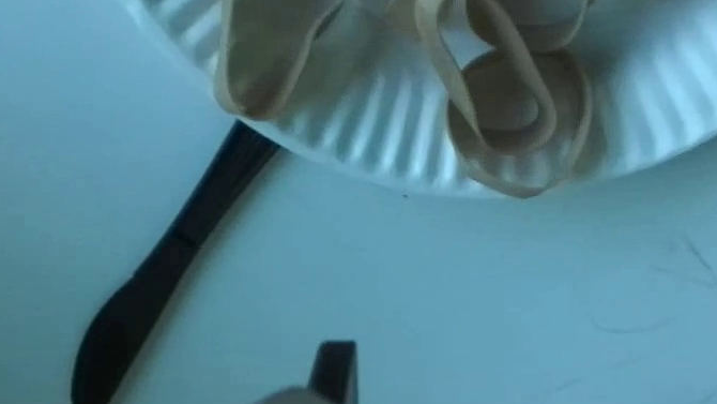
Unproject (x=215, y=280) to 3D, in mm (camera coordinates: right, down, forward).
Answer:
(-49, 27, 276)

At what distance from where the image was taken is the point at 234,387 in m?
0.299

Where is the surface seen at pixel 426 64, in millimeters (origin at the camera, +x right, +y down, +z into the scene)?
(20, -39, 229)

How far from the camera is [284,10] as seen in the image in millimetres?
219

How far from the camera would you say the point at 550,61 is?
22.6cm

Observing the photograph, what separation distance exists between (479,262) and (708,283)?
8.0 cm

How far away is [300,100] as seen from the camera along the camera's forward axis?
221mm

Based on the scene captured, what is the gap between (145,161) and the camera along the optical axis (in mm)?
253

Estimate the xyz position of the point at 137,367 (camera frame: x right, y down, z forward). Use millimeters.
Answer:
(-82, 62, 297)

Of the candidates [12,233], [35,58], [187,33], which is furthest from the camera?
[12,233]

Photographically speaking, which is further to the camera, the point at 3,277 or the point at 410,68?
the point at 3,277

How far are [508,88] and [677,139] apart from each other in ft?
0.167

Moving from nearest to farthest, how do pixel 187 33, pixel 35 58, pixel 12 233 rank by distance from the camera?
pixel 187 33 < pixel 35 58 < pixel 12 233

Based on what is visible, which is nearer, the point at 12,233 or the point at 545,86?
the point at 545,86

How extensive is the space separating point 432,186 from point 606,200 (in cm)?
6.6

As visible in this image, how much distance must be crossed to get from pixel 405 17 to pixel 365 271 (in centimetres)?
9.0

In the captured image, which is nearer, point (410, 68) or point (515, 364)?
point (410, 68)

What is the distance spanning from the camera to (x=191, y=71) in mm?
215

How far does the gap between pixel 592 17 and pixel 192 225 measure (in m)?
0.140

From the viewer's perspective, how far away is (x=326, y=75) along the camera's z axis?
22.3 cm

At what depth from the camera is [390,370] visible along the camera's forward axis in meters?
0.292

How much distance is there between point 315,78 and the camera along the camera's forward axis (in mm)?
222

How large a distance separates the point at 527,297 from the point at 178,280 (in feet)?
0.397
